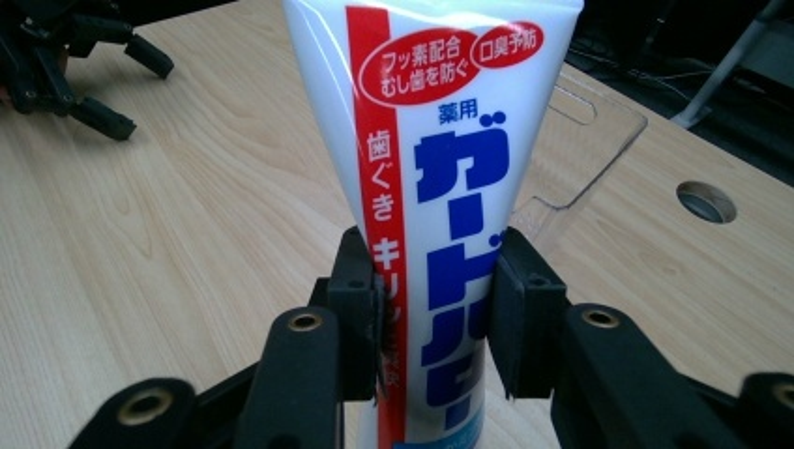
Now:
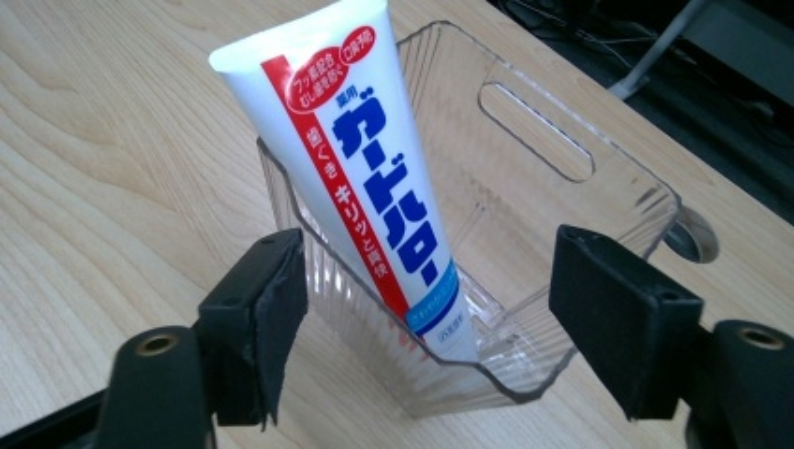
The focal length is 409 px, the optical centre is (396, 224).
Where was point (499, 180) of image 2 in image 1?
[537, 145]
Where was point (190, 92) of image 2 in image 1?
hidden
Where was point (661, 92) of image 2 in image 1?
[726, 121]
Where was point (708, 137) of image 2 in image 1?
[786, 162]
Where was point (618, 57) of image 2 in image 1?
[676, 91]
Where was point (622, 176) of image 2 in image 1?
[610, 124]
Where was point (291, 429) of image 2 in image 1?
hidden
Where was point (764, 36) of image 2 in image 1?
out of view
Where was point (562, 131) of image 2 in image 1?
[572, 103]
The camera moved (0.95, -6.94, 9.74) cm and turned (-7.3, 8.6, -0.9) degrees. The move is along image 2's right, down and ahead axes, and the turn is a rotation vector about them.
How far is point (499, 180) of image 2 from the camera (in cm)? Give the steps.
In image 1: (537, 145)
Lens distortion: small
Corrected for the turn = (537, 145) rotated by (7.3, -8.6, 0.9) degrees = (476, 95)
Shift in y = 95 - 180 = -85 px
Pixels from centre = 95 - 224 = -129 px
Depth = (focal length * move down - pixels from centre * move ahead) / shift = (409 * (-6.94) - (-129) * 9.74) / (-85) = (-2838.46 - (-1256.46)) / (-85) = -1582 / (-85) = 18.6 cm
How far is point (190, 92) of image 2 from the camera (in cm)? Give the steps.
In image 1: hidden, so can't triangulate
Estimated depth: about 26.4 cm
